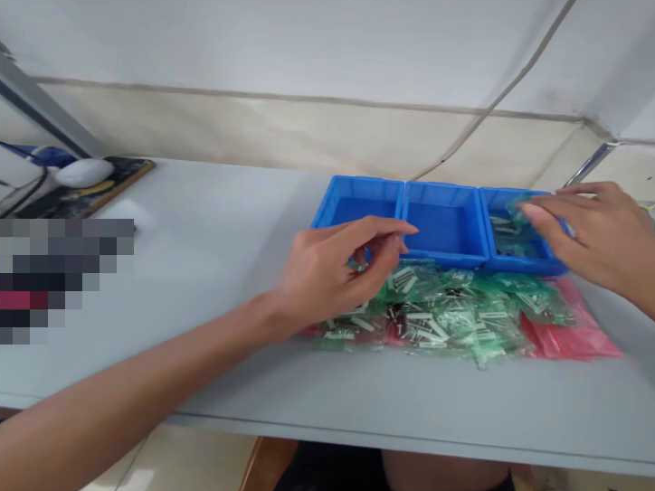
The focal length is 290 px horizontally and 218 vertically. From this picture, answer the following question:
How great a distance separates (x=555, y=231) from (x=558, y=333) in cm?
12.9

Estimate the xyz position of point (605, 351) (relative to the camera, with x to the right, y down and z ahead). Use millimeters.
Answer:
(256, 132, 236)

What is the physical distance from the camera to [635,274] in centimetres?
18.0

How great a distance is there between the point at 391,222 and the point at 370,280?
57mm

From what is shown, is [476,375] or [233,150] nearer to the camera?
[476,375]

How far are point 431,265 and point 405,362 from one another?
4.77 inches

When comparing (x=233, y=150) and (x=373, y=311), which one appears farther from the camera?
(x=233, y=150)

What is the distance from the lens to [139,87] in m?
0.479

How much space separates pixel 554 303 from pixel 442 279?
0.389 ft

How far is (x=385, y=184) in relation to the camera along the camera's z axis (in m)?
0.370

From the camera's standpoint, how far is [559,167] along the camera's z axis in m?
0.390

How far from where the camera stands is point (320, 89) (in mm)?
401

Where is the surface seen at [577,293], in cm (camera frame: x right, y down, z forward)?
(27.7, 7.3, 27.9)

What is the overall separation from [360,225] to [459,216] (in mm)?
247

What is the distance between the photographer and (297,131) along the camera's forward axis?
0.468m

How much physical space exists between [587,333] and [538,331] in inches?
2.02

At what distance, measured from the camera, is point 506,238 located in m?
0.331

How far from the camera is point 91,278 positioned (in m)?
0.446

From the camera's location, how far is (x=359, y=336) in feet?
0.903

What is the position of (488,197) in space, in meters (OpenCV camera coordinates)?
(0.225, -0.089, 0.356)
